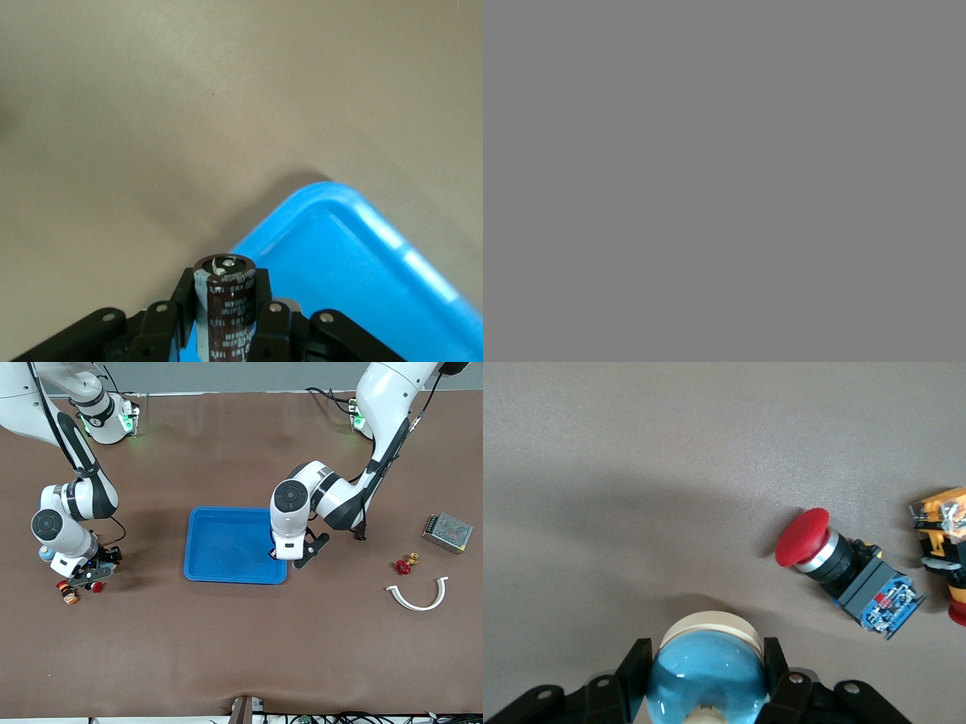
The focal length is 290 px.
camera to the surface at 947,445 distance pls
about 17.2cm
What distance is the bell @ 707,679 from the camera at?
about 12.5cm
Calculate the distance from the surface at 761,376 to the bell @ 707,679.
about 16.0cm
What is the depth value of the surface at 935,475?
about 17.5cm
